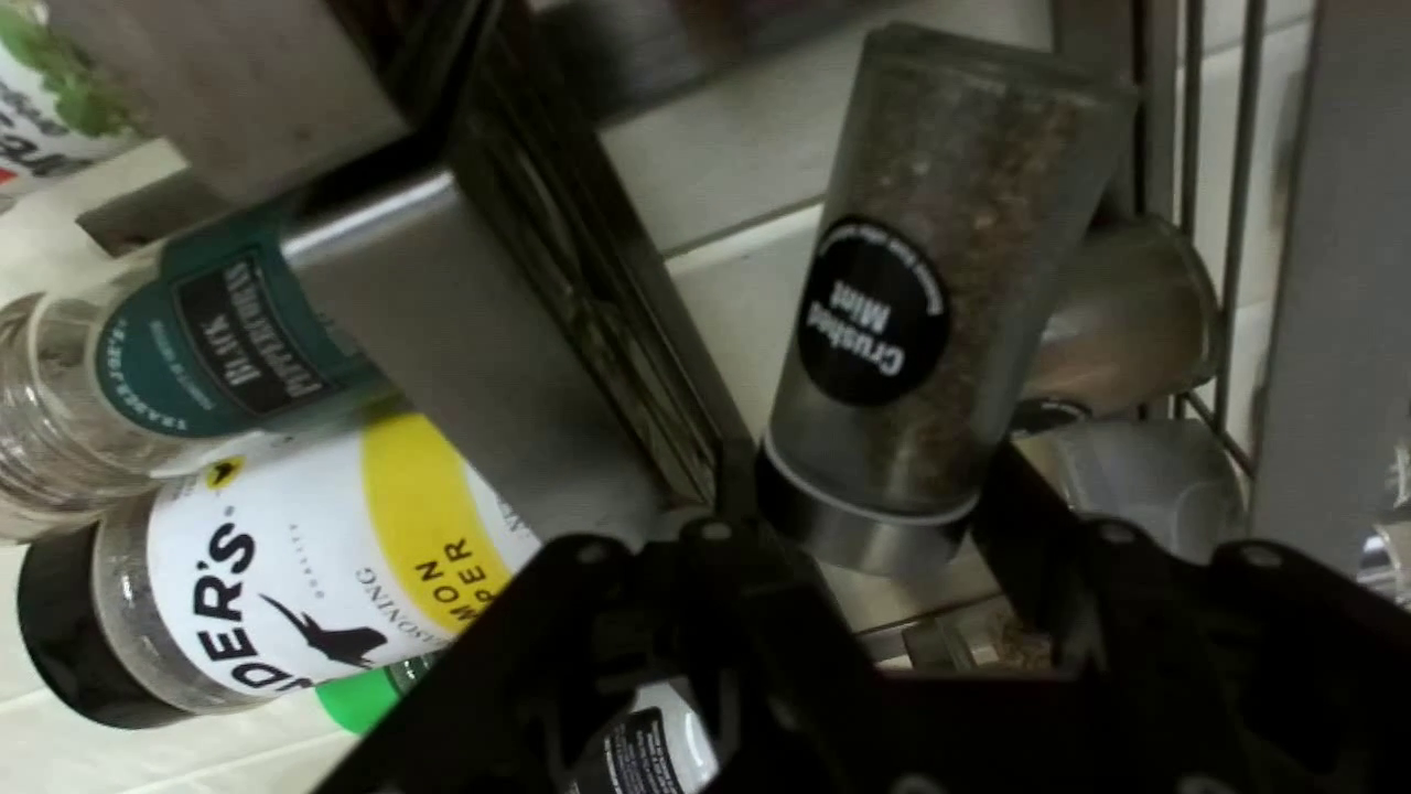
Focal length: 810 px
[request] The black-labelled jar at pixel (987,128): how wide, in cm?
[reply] It's about 3.9 cm across.
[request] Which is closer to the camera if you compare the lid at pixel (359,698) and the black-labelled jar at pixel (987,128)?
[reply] The nearer one is the black-labelled jar.
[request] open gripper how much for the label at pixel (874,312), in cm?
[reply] Somewhere near 2.5 cm.
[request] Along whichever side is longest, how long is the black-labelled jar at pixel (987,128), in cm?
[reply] Looks like 8.7 cm.
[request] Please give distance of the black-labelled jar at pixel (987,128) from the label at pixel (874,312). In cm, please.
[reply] Somewhere around 3.1 cm.
